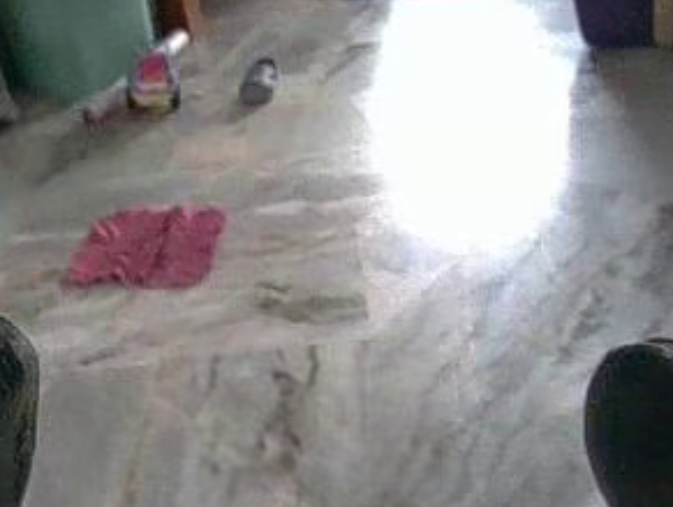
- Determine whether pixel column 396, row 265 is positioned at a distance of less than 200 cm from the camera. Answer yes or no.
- yes
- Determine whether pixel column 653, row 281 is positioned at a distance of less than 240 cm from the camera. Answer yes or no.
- yes
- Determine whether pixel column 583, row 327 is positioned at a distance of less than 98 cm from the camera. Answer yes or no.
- no
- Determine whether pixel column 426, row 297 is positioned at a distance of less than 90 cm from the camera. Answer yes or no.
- no
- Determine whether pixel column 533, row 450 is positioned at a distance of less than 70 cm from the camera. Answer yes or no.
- no
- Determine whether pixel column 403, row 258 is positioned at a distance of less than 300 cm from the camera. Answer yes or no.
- yes
